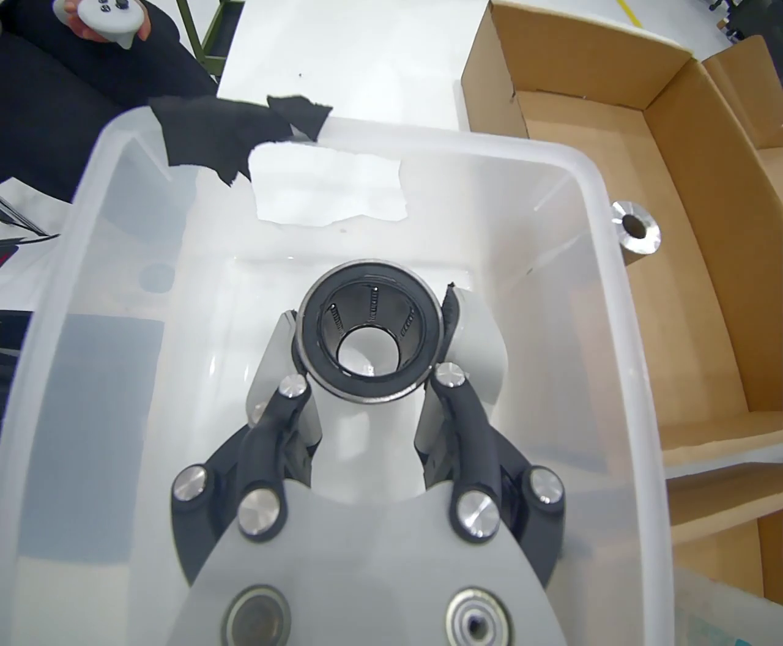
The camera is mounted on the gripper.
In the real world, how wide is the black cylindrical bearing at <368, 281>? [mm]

I'd say 51 mm.

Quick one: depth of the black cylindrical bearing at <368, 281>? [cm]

It's roughly 11.3 cm from the lens.

